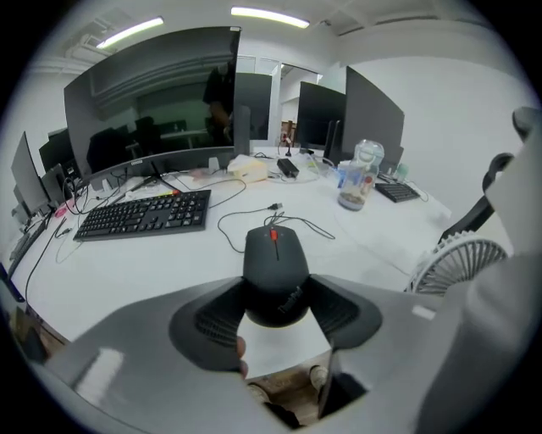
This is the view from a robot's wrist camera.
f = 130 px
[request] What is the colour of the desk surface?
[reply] White
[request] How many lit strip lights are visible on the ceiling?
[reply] There are two lit strip lights visible on the ceiling.
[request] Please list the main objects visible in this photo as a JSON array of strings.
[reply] ["computer mouse", "keyboard", "monitor", "desk", "cable", "transparent container", "fan"]
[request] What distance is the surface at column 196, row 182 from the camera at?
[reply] 0.376 m
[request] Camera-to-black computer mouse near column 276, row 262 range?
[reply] 0.106 m
